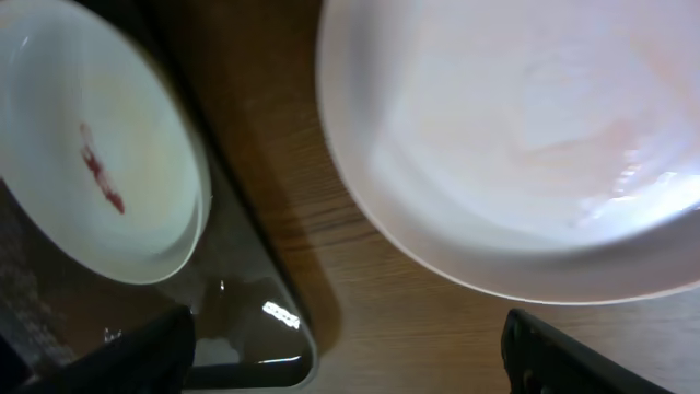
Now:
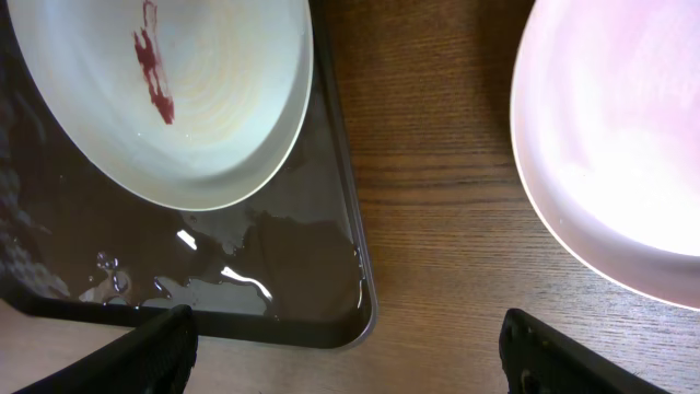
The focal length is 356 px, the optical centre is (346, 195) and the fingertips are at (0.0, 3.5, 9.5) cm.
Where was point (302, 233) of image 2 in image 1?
[244, 285]
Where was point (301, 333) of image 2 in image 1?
[271, 374]
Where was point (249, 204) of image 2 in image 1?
[199, 269]
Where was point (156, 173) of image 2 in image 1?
[123, 255]
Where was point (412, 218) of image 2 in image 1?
[325, 257]
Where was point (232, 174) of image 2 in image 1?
[176, 247]
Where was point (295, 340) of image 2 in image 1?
[269, 382]
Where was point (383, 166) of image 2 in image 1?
[287, 218]
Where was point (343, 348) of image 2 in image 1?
[303, 384]
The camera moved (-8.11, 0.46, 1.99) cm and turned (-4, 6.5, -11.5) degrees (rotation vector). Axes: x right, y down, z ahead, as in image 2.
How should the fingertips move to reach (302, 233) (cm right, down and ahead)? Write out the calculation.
In image 1: (244, 285)
Lens distortion: small
With the camera's turn undone = (244, 285) rotated by (4, -6.5, 11.5) degrees = (186, 236)
Parallax in x = 186 - 302 = -116 px
Pixels from centre = 186 - 346 = -160 px
Depth = (focal length · move right - pixels from centre · move ahead) / parallax = (356 · (-8.11) - (-160) · 1.99) / (-116) = (-2887.16 - (-318.4)) / (-116) = -2568.76 / (-116) = 22.1 cm
Right of the camera = (x - centre x) · depth / focal length = (302 - 346) · 22.1 / 356 = -2.7 cm
Down from the camera = (y - centre y) · depth / focal length = (233 - 195) · 22.1 / 356 = 2.4 cm
Offset = (right, down, depth) - fingertips = (-2.7, 2.4, 22.1) - (0.0, 3.5, 9.5) = (-2.7, -1.1, 12.6) cm
Is that point where the fingertips would close? no
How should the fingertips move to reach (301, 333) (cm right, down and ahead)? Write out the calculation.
In image 1: (271, 374)
Lens distortion: small
With the camera's turn undone = (271, 374) rotated by (4, -6.5, 11.5) degrees = (198, 327)
Parallax in x = 198 - 301 = -103 px
Pixels from centre = 198 - 346 = -148 px
Depth = (focal length · move right - pixels from centre · move ahead) / parallax = (356 · (-8.11) - (-148) · 1.99) / (-103) = (-2887.16 - (-294.52)) / (-103) = -2592.64 / (-103) = 25.2 cm
Right of the camera = (x - centre x) · depth / focal length = (301 - 346) · 25.2 / 356 = -3.2 cm
Down from the camera = (y - centre y) · depth / focal length = (333 - 195) · 25.2 / 356 = 9.8 cm
Offset = (right, down, depth) - fingertips = (-3.2, 9.8, 25.2) - (0.0, 3.5, 9.5) = (-3.2, 6.3, 15.7) cm
Is that point where the fingertips would close? no
